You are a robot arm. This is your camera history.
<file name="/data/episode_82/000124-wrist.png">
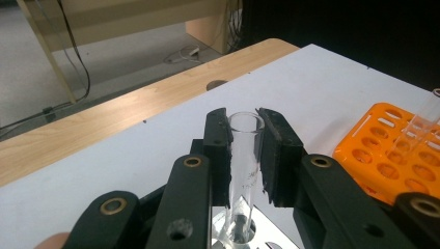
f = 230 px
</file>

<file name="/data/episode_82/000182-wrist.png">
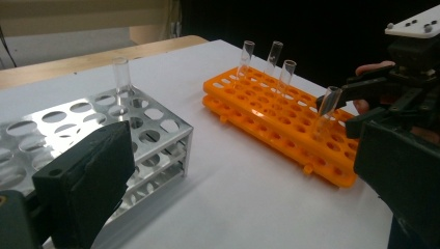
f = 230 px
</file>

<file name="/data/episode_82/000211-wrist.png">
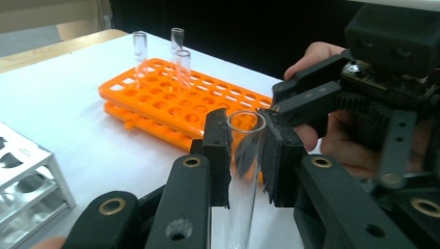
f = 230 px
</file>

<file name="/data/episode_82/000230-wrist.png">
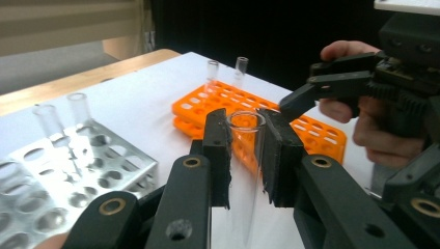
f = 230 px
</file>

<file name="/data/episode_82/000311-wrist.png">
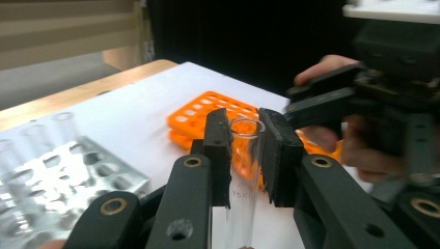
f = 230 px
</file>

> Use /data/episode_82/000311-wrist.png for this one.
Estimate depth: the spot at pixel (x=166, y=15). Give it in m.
1.3 m
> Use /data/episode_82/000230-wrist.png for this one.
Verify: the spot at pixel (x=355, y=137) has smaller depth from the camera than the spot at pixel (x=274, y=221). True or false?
true
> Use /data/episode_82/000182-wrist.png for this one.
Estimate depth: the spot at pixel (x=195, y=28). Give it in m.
1.4 m
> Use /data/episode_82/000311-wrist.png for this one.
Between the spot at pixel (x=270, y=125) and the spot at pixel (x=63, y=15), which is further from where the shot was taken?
the spot at pixel (x=63, y=15)
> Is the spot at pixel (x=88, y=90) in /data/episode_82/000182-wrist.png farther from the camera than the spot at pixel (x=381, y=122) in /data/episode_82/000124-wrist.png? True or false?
true
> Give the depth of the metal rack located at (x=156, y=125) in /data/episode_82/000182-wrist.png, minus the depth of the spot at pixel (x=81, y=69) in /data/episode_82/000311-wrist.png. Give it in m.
-1.8 m
